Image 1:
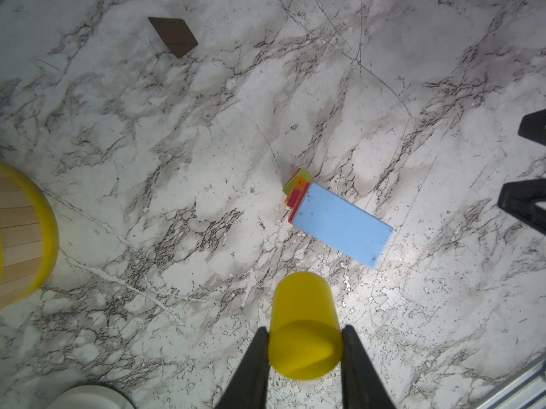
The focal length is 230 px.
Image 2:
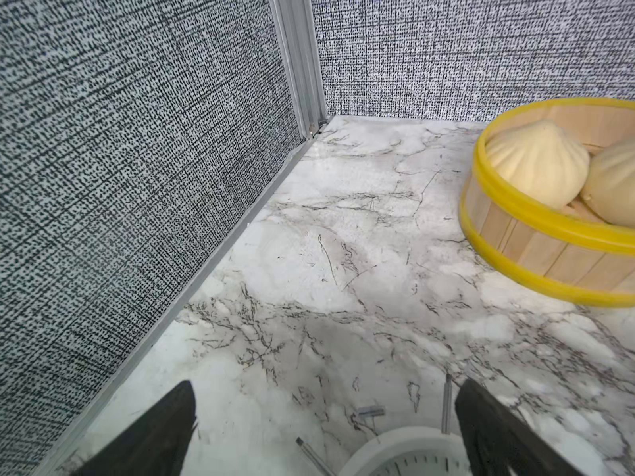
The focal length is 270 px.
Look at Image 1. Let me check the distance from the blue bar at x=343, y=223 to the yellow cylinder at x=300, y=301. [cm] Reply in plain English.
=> Just about 6.2 centimetres.
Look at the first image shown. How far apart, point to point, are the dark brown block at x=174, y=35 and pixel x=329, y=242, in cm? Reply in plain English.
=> It comes to 25.7 centimetres.
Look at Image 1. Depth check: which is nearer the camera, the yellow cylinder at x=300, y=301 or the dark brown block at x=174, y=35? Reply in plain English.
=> The yellow cylinder.
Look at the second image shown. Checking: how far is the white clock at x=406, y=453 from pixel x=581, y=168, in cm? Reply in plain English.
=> Estimated: 21.9 centimetres.
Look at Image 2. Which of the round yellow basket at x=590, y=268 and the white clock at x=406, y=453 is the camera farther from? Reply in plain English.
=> I think the round yellow basket.
